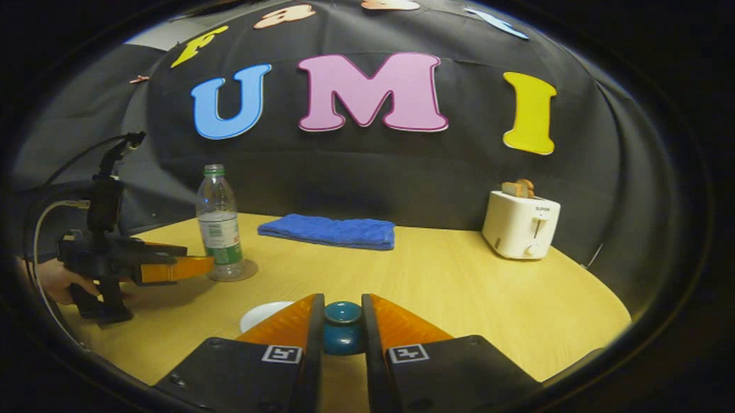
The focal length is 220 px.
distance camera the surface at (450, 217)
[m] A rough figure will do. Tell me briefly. The distance from the camera to the surface at (450, 217) is 0.56 m.
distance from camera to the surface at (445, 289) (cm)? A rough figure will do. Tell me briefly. Along the camera's viewing axis, the surface at (445, 289) is 29 cm out.
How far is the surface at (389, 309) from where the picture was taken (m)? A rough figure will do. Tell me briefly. The surface at (389, 309) sits 0.12 m from the camera.
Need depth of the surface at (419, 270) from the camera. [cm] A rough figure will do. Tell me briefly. From where the picture was taken, the surface at (419, 270) is about 36 cm away.
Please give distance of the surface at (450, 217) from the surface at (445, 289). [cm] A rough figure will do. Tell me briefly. Straight-line distance, the surface at (450, 217) to the surface at (445, 289): 31 cm.
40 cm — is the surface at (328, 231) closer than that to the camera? no
